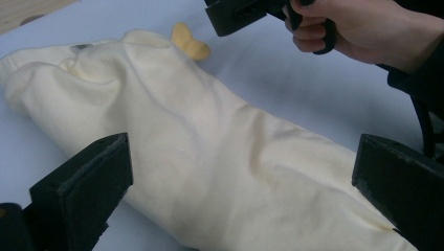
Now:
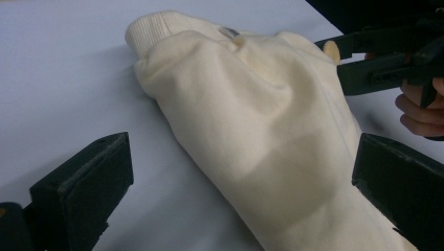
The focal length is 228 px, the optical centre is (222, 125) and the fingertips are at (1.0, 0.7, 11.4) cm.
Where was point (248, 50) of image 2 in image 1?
[80, 62]
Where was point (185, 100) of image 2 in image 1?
[34, 114]
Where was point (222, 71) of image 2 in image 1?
[55, 86]
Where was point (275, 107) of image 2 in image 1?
[107, 97]
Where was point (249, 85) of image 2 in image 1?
[79, 89]
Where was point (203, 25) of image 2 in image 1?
[52, 51]
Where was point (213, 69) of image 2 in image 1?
[48, 87]
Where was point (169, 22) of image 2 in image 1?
[16, 60]
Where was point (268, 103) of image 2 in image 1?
[99, 96]
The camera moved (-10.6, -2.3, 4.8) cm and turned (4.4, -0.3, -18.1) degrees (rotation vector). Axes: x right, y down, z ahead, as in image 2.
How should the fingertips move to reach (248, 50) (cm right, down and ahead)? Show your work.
Same point in image 1: (80, 62)
Lens distortion: small
With the camera's turn undone = (80, 62) rotated by (-4.4, 0.3, 18.1) degrees = (108, 41)
Parallax in x = 108 - 248 = -140 px
Pixels from centre = 108 - 222 = -114 px
Depth = (focal length · move right - pixels from centre · move ahead) / parallax = (228 · (-10.6) - (-114) · 4.8) / (-140) = (-2416.8 - (-547.2)) / (-140) = -1869.6 / (-140) = 13.4 cm
Right of the camera = (x - centre x) · depth / focal length = (248 - 222) · 13.4 / 228 = 1.5 cm
Down from the camera = (y - centre y) · depth / focal length = (50 - 125) · 13.4 / 228 = -4.4 cm
Offset = (right, down, depth) - fingertips = (1.5, -4.4, 13.4) - (1.0, 0.7, 11.4) = (0.5, -5.1, 2.0) cm
If I closed now, would that point be between the fingertips? no
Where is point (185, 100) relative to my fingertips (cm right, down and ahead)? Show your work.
Same point in image 1: (34, 114)
Lens distortion: small
With the camera's turn undone = (34, 114) rotated by (-4.4, 0.3, 18.1) degrees = (48, 74)
Parallax in x = 48 - 185 = -137 px
Pixels from centre = 48 - 222 = -174 px
Depth = (focal length · move right - pixels from centre · move ahead) / parallax = (228 · (-10.6) - (-174) · 4.8) / (-137) = (-2416.8 - (-835.2)) / (-137) = -1581.6 / (-137) = 11.5 cm
Right of the camera = (x - centre x) · depth / focal length = (185 - 222) · 11.5 / 228 = -1.9 cm
Down from the camera = (y - centre y) · depth / focal length = (100 - 125) · 11.5 / 228 = -1.3 cm
Offset = (right, down, depth) - fingertips = (-1.9, -1.3, 11.5) - (1.0, 0.7, 11.4) = (-2.9, -2.0, 0.1) cm
If I closed now, would that point be between the fingertips? no
